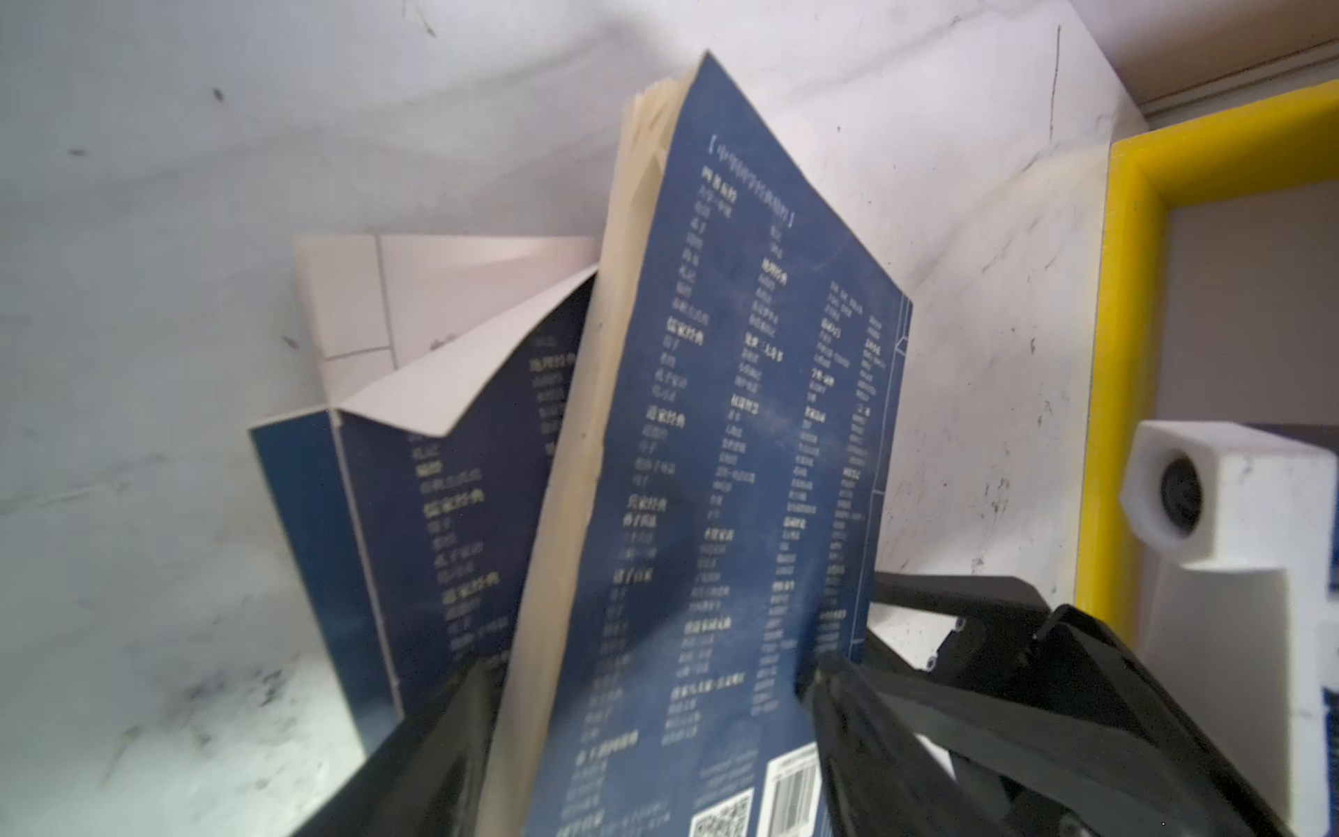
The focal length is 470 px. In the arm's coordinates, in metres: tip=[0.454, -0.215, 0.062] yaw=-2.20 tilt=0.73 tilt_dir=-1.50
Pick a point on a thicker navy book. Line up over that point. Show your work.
Thicker navy book: at (732, 533)
Where the gripper would land: (642, 674)
Gap right in the image ≈ 0.025 m
Gap up in the image ≈ 0.025 m
Image right, in the arm's axes = (cos(yaw), sin(yaw)) = (cos(-2.20), sin(-2.20)) = (-0.589, -0.808)
Image up, in the arm's axes = (-sin(yaw), cos(yaw)) = (0.808, -0.589)
Move = gap right · image right + gap up · image up = 0.025 · (-0.589, -0.808) + 0.025 · (0.808, -0.589) = (0.005, -0.035) m
New position = tip + move = (0.454, -0.215) + (0.005, -0.035) = (0.459, -0.250) m
Length of the move = √(0.005² + (-0.035)²) = 0.035 m
Lined up already (within 0.02 m)? 0.035 ≥ 0.02, so no
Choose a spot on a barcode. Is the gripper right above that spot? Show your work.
Barcode: at (792, 809)
Where the gripper would land: (642, 674)
Gap right in the image ≈ 0.061 m
Gap up in the image ≈ -0.061 m
Image right, in the arm's axes = (cos(yaw), sin(yaw)) = (cos(-2.20), sin(-2.20)) = (-0.589, -0.808)
Image up, in the arm's axes = (-sin(yaw), cos(yaw)) = (0.808, -0.589)
Move = gap right · image right + gap up · image up = 0.061 · (-0.589, -0.808) + (-0.061) · (0.808, -0.589) = (-0.085, -0.013) m
New position = tip + move = (0.454, -0.215) + (-0.085, -0.013) = (0.369, -0.228) m
Length of the move = √((-0.085)² + (-0.013)²) = 0.086 m
Lined up (within 0.02 m)? 0.086 ≥ 0.02, so no
